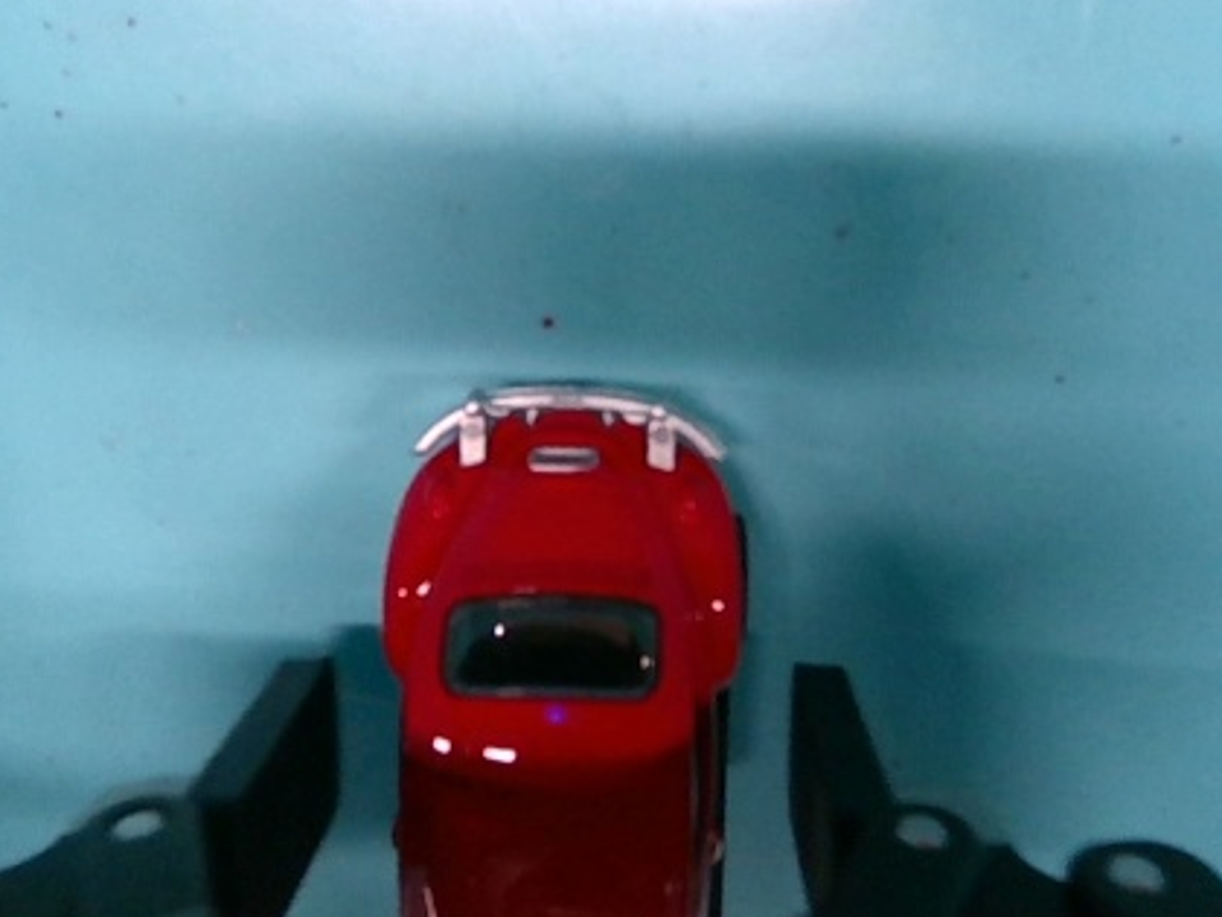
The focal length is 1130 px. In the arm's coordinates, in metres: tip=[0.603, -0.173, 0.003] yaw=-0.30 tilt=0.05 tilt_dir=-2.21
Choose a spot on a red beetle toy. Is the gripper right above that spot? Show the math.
Red beetle toy: pixel (562, 729)
Where the gripper would land: (570, 720)
Gap right in the image ≈ 0.002 m
Gap up in the image ≈ 0.020 m
Image right, in the arm's axes = (cos(yaw), sin(yaw)) = (cos(-0.30), sin(-0.30)) = (0.955, -0.296)
Image up, in the arm's axes = (-sin(yaw), cos(yaw)) = (0.296, 0.955)
Move = gap right × image right + gap up × image up = 0.002 × (0.955, -0.296) + 0.020 × (0.296, 0.955) = (0.008, 0.019) m
Goal = tip + move = (0.603, -0.173) + (0.008, 0.019) = (0.611, -0.154) m
Distance to move = √(0.008² + 0.019²) = 0.021 m
Lined up (within 0.02 m)? 0.021 ≥ 0.02, so no
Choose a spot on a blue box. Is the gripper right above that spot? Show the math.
Blue box: pixel (1016, 187)
Where the gripper would land: (570, 720)
Gap right in the image ≈ 0.061 m
Gap up in the image ≈ 0.076 m
Image right, in the arm's axes = (cos(yaw), sin(yaw)) = (cos(-0.30), sin(-0.30)) = (0.955, -0.296)
Image up, in the arm's axes = (-sin(yaw), cos(yaw)) = (0.296, 0.955)
Move = gap right × image right + gap up × image up = 0.061 × (0.955, -0.296) + 0.076 × (0.296, 0.955) = (0.081, 0.055) m
Goal = tip + move = (0.603, -0.173) + (0.081, 0.055) = (0.684, -0.118) m
Distance to move = √(0.081² + 0.055²) = 0.098 m
Lined up (within 0.02 m)? 0.098 ≥ 0.02, so no
